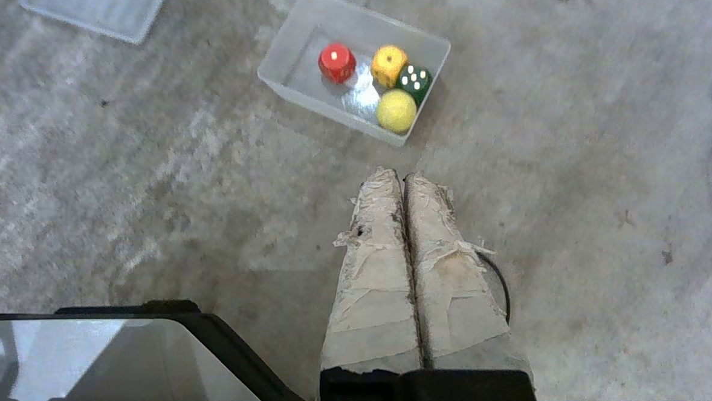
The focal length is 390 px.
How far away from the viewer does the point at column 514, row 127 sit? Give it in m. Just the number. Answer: 0.659
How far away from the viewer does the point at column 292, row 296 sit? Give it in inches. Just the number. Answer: 25.0
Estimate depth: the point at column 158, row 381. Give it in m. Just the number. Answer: 0.382
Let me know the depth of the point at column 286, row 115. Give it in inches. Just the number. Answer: 27.6
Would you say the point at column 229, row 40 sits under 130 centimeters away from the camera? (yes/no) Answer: Yes
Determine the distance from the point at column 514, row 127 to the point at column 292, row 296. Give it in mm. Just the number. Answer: 470
